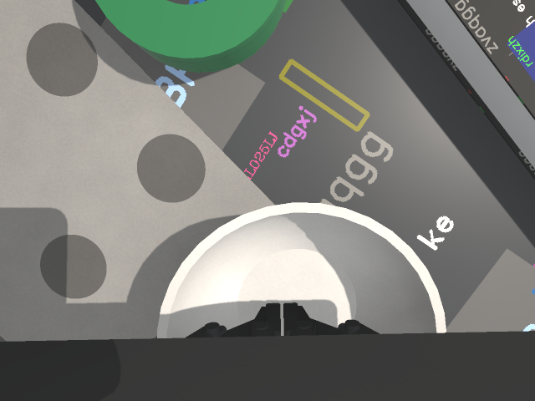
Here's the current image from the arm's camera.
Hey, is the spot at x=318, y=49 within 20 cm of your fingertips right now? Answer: Yep.
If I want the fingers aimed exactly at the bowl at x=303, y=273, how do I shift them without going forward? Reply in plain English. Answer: To point right at the bowl at x=303, y=273, I need to shift 0.8 cm to the right and 1.4 cm up.
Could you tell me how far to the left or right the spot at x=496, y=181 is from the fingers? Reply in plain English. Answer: The side-to-side move that centers the gripper on the spot at x=496, y=181 is 8.3 cm to the right.
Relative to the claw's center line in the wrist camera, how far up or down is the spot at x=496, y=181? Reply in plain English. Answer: To bring the jaws onto the spot at x=496, y=181 vertically in the wrist view, the gripper should travel 4.9 cm up.
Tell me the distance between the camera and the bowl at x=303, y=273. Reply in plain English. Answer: The bowl at x=303, y=273 appears at a camera distance of 13.7 cm.
